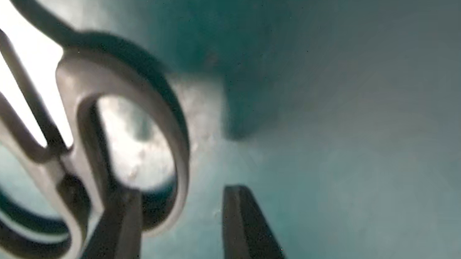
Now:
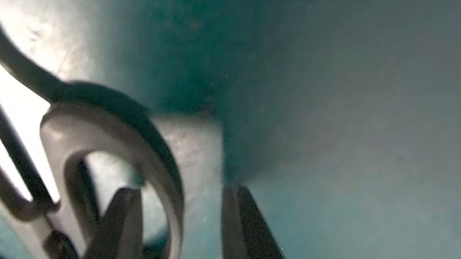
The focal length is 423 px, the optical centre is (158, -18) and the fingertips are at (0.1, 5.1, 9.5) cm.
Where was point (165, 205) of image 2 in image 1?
[173, 153]
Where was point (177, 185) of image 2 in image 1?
[184, 134]
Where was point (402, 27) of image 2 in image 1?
out of view
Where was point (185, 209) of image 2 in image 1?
[191, 158]
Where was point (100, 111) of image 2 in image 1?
[110, 58]
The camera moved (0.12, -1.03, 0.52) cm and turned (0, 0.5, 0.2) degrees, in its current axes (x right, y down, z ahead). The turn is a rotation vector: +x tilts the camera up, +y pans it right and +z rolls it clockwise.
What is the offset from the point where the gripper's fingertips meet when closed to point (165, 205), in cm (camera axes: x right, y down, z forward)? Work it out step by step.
Same point in image 1: (173, 153)
Lens distortion: small
With the camera's turn undone = (173, 153) rotated by (0, -0.5, -0.2) degrees = (170, 153)
Shift in y = 153 - 205 = -52 px
Pixels from centre = 153 - (-18) = 171 px
Depth = (focal length * move down - pixels from centre * move ahead) / shift = (423 * (-1.03) - 171 * 0.52) / (-52) = (-435.69 - 88.92) / (-52) = -524.61 / (-52) = 10.1 cm
Right of the camera ≈ 0.2 cm
Down from the camera ≈ 5.0 cm
Offset = (right, down, depth) - fingertips = (0.2, 5.0, 10.1) - (0.1, 5.1, 9.5) = (0.1, -0.1, 0.6) cm
Between the fingers? maybe
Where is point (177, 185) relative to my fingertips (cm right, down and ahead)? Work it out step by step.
Same point in image 1: (184, 134)
Lens distortion: small
With the camera's turn undone = (184, 134) rotated by (0, -0.5, -0.2) degrees = (181, 134)
Shift in y = 134 - 185 = -51 px
Pixels from centre = 134 - (-18) = 152 px
Depth = (focal length * move down - pixels from centre * move ahead) / shift = (423 * (-1.03) - 152 * 0.52) / (-51) = (-435.69 - 79.04) / (-51) = -514.73 / (-51) = 10.1 cm
Right of the camera ≈ 0.5 cm
Down from the camera ≈ 4.5 cm
Offset = (right, down, depth) - fingertips = (0.5, 4.5, 10.1) - (0.1, 5.1, 9.5) = (0.4, -0.6, 0.6) cm
Between the fingers? maybe
